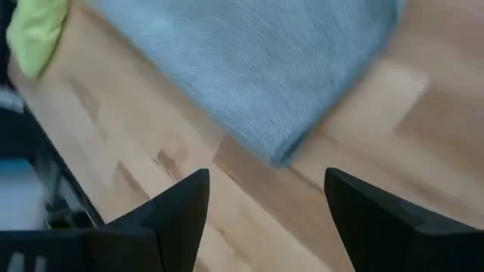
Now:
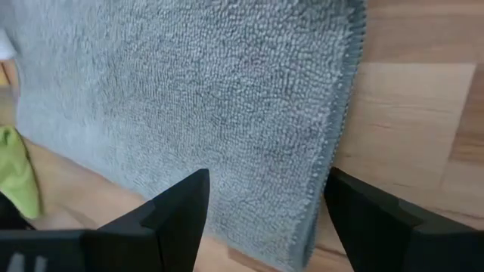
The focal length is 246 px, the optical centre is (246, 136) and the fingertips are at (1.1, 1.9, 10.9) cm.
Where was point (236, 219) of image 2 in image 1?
[252, 119]
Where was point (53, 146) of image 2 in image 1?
[115, 16]
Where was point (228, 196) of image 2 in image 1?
[253, 104]
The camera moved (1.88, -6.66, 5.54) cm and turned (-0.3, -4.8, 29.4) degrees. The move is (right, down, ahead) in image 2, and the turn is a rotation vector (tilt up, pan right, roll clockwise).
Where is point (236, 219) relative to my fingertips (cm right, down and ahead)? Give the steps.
Match in image 1: (252, 119)
Lens distortion: small
Corrected for the turn = (252, 119) rotated by (0.3, 4.8, -29.4) degrees = (262, 112)
Shift in y = 112 - 219 = -107 px
Pixels from centre = 112 - 136 = -24 px
Depth = (focal length * move down - pixels from centre * move ahead) / shift = (246 * (-6.66) - (-24) * 5.54) / (-107) = (-1638.36 - (-132.96)) / (-107) = -1505.4 / (-107) = 14.1 cm
Right of the camera = (x - centre x) * depth / focal length = (236 - 246) * 14.1 / 246 = -0.6 cm
Down from the camera = (y - centre y) * depth / focal length = (219 - 136) * 14.1 / 246 = 4.8 cm
From the fingertips = (right, down, depth) - fingertips = (-0.6, 4.8, 14.1) - (1.1, 1.9, 10.9) = (-1.7, 2.9, 3.2) cm
Between the fingers? no
